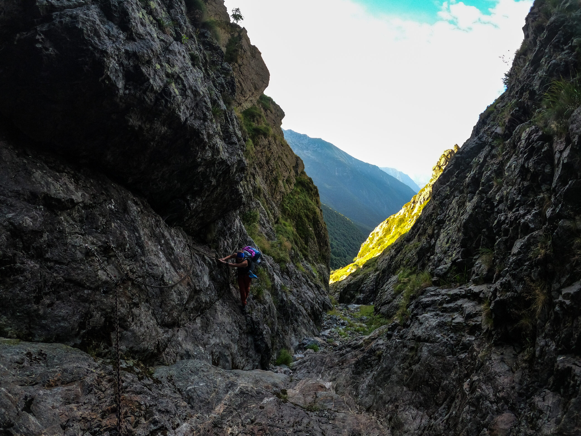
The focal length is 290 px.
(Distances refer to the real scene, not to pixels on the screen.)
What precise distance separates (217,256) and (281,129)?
38868mm

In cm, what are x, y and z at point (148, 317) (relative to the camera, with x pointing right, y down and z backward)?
(-329, 231, -682)

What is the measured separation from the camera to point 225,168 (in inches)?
398

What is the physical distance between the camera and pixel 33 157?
19.1 ft

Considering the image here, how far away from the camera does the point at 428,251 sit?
1895cm

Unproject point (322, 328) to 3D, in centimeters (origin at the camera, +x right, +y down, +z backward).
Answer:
(222, 759, -2012)

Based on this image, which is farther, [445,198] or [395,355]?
[445,198]

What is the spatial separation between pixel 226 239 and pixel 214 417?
26.0ft

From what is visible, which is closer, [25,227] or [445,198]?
[25,227]

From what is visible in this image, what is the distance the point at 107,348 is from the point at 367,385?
6.41 m

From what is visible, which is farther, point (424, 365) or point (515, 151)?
point (515, 151)

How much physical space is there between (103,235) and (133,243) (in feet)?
2.49

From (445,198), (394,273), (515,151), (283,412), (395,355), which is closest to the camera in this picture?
(283,412)

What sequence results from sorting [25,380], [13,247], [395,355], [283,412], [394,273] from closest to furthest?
[25,380] → [13,247] → [283,412] → [395,355] → [394,273]

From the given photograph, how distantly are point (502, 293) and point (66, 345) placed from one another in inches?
344

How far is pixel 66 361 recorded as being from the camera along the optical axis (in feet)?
15.4

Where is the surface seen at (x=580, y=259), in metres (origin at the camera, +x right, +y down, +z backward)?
(4.82, 0.69, -4.88)

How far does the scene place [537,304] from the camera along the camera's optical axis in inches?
215

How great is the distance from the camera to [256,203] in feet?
78.8

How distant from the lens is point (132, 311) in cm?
643

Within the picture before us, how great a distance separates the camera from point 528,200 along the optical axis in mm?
8000

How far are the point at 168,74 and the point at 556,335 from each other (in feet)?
31.9

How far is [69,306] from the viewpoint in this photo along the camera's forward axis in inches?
211
